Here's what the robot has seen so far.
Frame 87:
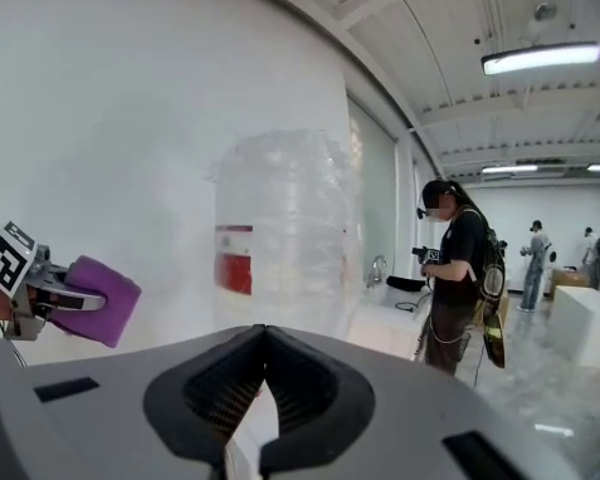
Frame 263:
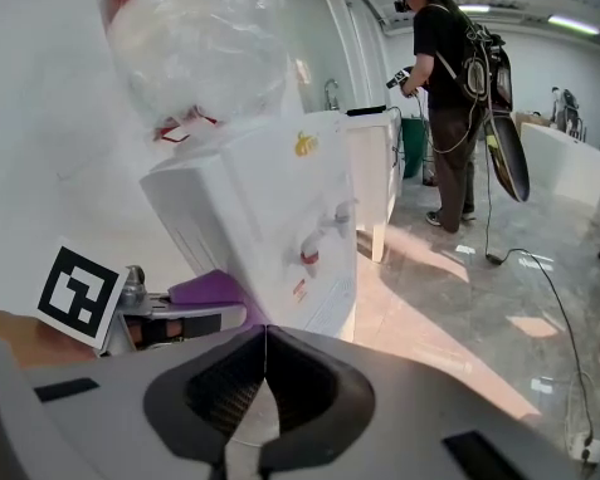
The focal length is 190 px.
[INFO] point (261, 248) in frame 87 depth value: 249 mm
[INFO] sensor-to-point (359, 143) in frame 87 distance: 1620 mm
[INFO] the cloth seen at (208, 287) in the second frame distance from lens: 188 mm
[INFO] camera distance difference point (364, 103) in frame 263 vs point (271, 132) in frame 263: 1800 mm
